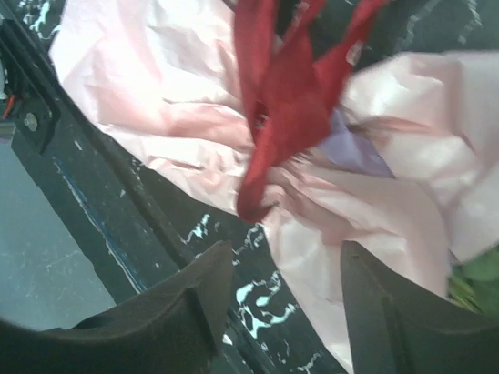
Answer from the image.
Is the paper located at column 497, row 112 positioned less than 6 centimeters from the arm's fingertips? nope
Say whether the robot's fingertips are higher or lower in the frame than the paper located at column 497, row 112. lower
